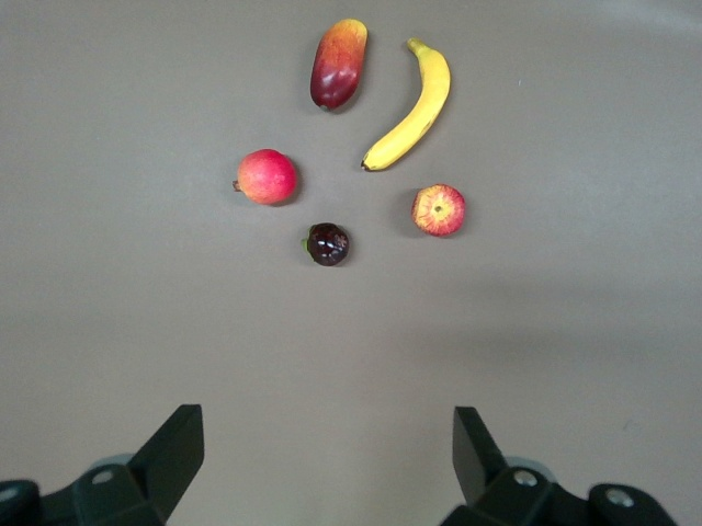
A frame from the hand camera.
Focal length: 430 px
Along the camera's viewing axis, the banana at 426,111 is 0.570 m out.
From the viewpoint of this photo, the point at 352,181 is 0.624 m away.
Measured from the camera, the apple at 439,209 is 0.556 m away.
In camera coordinates, the point at 13,173 has a depth of 0.655 m.
The point at 123,87 lies at roughly 0.631 m from the camera.
